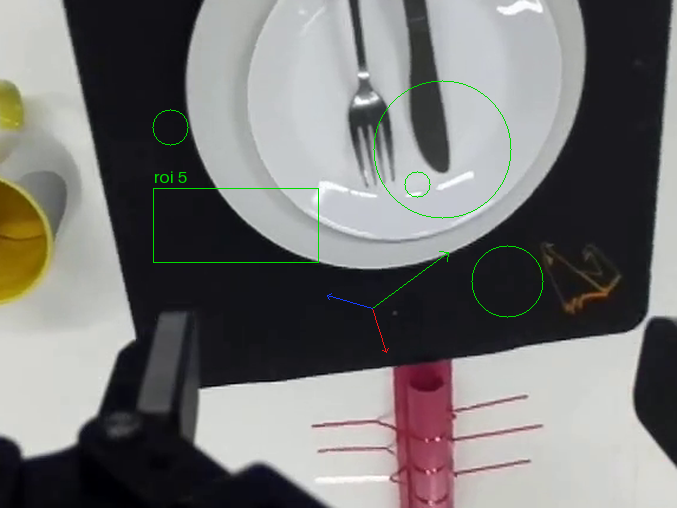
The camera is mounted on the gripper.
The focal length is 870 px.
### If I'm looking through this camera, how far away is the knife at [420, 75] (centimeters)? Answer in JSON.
{"answer_cm": 51.6}

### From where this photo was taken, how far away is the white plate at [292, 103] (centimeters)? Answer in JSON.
{"answer_cm": 52.0}

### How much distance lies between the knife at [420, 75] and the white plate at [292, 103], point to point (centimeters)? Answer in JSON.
{"answer_cm": 7.7}

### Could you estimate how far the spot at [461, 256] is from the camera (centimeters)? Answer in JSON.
{"answer_cm": 59.0}

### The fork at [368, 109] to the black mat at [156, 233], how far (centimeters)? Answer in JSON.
{"answer_cm": 16.1}

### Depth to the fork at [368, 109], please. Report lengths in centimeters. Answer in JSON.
{"answer_cm": 52.9}

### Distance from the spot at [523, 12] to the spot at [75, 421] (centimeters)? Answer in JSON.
{"answer_cm": 41.2}

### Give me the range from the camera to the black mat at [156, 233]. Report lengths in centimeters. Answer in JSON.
{"answer_cm": 56.6}

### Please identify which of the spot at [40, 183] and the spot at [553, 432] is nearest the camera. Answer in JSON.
{"answer": "spot at [40, 183]"}

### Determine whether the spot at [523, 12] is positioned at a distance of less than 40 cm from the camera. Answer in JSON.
{"answer": false}

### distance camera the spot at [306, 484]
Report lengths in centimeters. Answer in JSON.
{"answer_cm": 66.2}

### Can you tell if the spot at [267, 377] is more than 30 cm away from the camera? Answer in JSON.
{"answer": true}

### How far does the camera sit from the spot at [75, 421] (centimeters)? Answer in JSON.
{"answer_cm": 61.9}

